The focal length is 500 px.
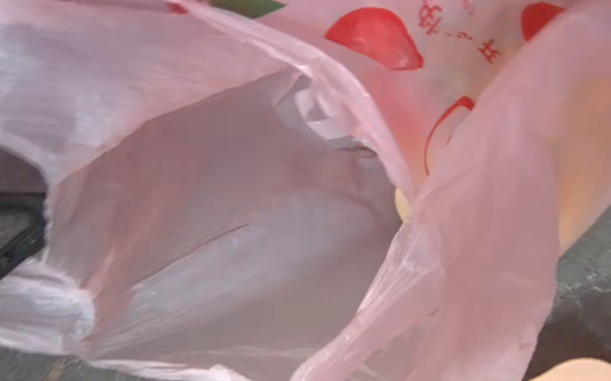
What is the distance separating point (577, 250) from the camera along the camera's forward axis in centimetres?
32.6

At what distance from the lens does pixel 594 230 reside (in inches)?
12.83

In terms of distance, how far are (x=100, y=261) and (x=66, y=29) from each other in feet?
0.341

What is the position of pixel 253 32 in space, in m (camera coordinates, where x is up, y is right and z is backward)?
(0.069, -0.021, -0.255)

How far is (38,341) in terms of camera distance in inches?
10.36

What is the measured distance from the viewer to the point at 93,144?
0.239m

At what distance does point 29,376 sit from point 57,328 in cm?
26.4

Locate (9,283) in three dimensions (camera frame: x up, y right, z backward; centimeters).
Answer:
(-4.2, -13.0, -26.0)

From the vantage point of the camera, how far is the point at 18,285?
0.260m

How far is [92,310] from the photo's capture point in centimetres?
27.0

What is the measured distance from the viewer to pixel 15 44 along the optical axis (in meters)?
0.231

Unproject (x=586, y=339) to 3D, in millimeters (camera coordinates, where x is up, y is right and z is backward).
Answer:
(-96, 193, -306)

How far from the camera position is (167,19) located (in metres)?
0.249

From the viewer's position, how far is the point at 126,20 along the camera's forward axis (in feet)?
0.794
